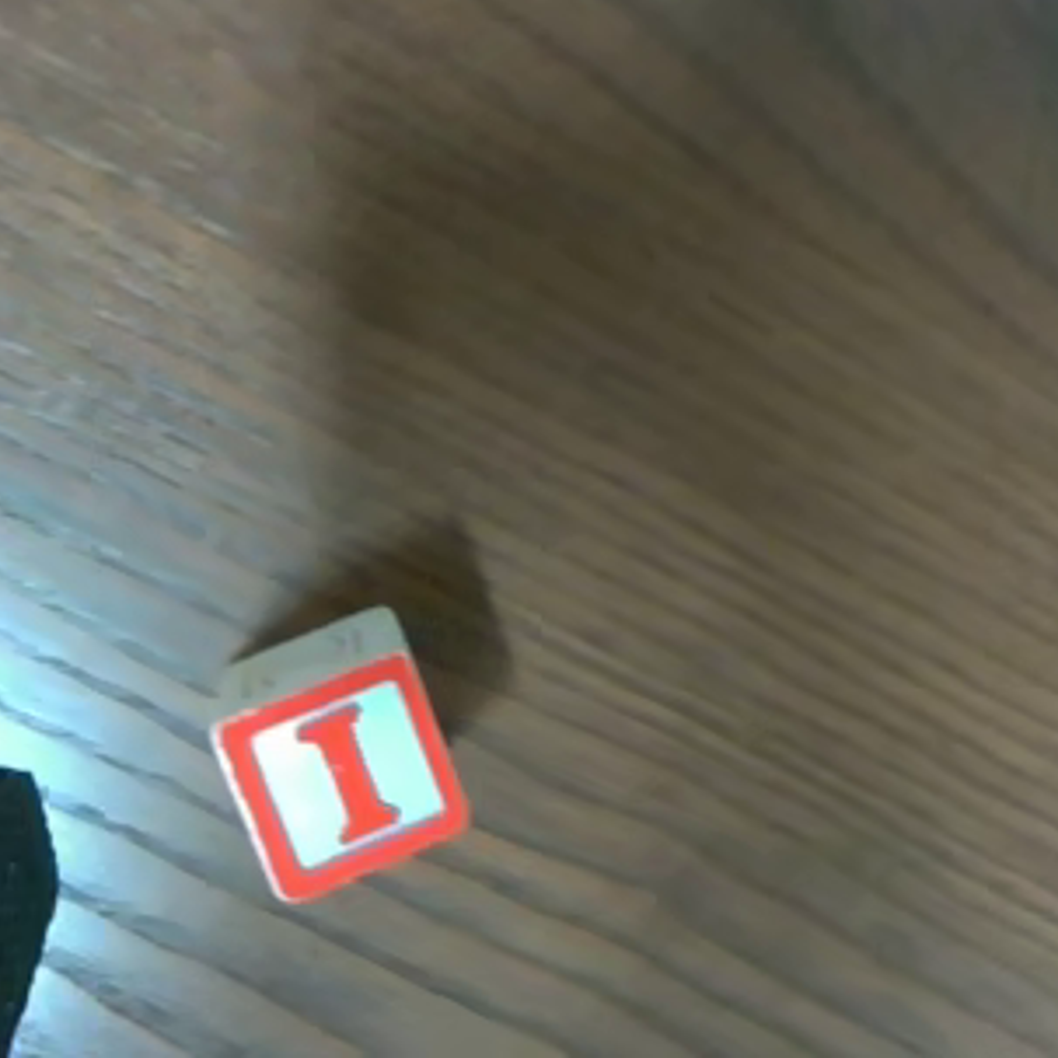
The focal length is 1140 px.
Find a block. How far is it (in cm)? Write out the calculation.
Position in the image: (329, 745)
Opposite edges: (289, 643), (380, 866)
Size in pixels = √((380 - 289)² + (866 - 643)²) = 241 px
Actual size ≈ 3.7 cm
Depth = focal length × actual size / size in pixels = 1140 × 3.7 / 241 = 17.5 cm
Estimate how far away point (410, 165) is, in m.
0.191
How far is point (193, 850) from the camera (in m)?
0.191
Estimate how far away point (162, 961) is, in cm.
19.1
